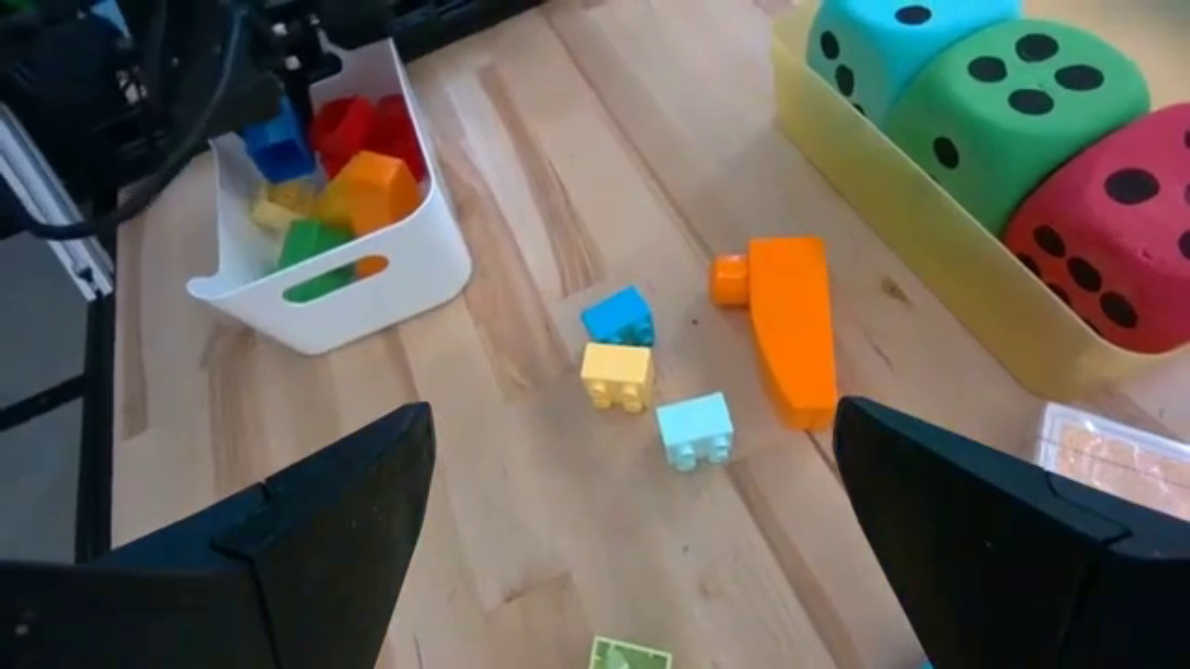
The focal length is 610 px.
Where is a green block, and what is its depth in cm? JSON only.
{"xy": [1031, 90], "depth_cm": 26.5}
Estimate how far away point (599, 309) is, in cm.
31.2
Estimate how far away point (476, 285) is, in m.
0.373
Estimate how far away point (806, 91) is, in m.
0.334
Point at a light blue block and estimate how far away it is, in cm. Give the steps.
Pixel: (696, 419)
Edges: (662, 442), (730, 425)
Span in the image = sqrt((730 - 662)**2 + (442 - 425)**2) = 70 px
Actual span ~ 3.2 cm
Distance from the camera = focal length * actual span / span in the image = 610 * 3.2 / 70 = 27.9 cm
